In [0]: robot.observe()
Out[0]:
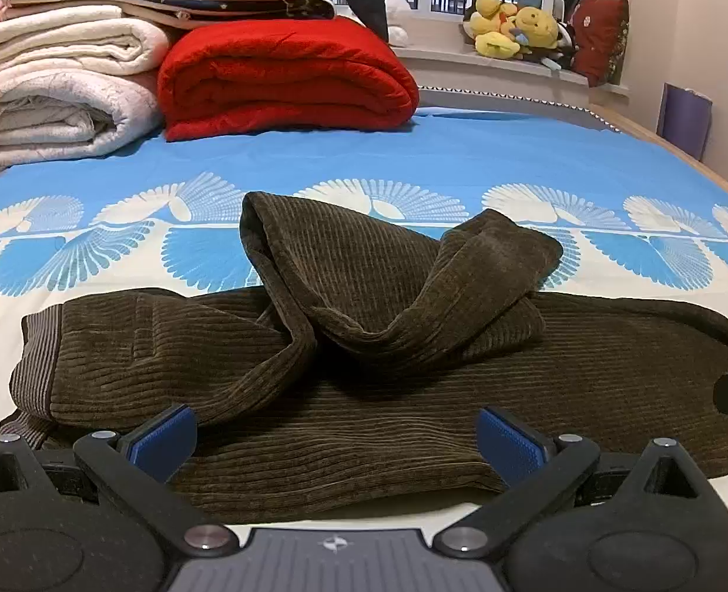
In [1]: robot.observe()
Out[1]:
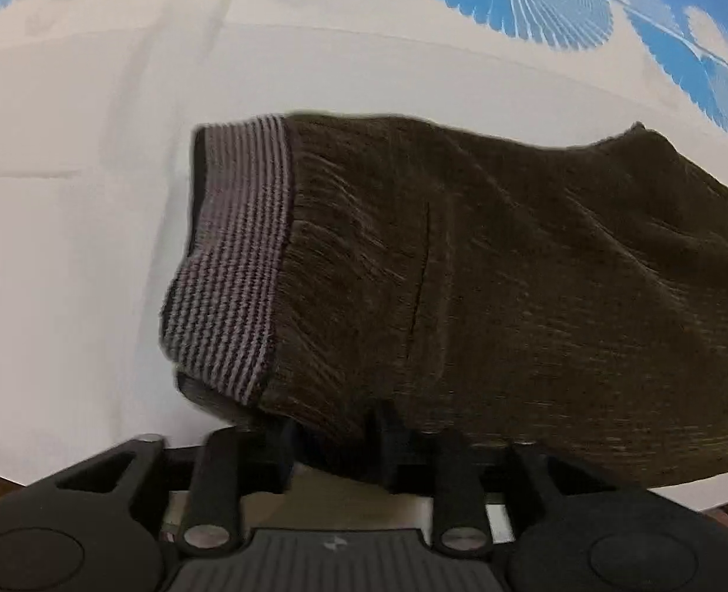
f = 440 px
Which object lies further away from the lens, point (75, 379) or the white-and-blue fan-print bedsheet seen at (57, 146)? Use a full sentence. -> From the camera's viewpoint, the farther of point (75, 379) and the white-and-blue fan-print bedsheet seen at (57, 146) is the white-and-blue fan-print bedsheet seen at (57, 146).
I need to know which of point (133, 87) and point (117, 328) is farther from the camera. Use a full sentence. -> Comparing point (133, 87) with point (117, 328), the object at greater depth is point (133, 87).
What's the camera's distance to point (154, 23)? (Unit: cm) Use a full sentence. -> The depth at point (154, 23) is 28.0 centimeters.
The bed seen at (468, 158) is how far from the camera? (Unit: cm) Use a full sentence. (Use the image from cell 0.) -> By my estimate, the bed seen at (468, 158) is 84.9 centimeters from the camera.
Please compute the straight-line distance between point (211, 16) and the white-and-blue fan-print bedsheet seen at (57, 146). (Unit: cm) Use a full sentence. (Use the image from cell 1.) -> As the crow flies, point (211, 16) to the white-and-blue fan-print bedsheet seen at (57, 146) is 16.1 centimeters.
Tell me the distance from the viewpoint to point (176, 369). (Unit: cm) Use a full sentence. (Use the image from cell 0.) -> Along the camera's viewing axis, point (176, 369) is 29.3 centimeters out.
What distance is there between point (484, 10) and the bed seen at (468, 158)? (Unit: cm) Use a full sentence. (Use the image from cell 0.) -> The distance of point (484, 10) from the bed seen at (468, 158) is about 103.9 centimeters.
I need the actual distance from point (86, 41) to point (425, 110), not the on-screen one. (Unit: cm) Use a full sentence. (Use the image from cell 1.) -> The actual distance between point (86, 41) and point (425, 110) is close to 28.9 centimeters.
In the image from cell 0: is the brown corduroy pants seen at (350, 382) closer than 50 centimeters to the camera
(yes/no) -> Yes.
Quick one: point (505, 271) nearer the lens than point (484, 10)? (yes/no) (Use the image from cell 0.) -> Yes.
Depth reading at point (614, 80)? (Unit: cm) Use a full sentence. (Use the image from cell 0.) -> Point (614, 80) sits 138.4 centimeters from the camera.
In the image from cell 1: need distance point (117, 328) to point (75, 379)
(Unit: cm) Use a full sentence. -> Point (75, 379) lies at a distance from point (117, 328) of about 4.0 centimeters.
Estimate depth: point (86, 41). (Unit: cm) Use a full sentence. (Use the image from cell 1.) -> From the lens, point (86, 41) is about 26.8 centimeters away.
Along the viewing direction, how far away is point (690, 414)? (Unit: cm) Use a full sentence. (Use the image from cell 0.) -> Looking through the camera, point (690, 414) is about 33.1 centimeters away.
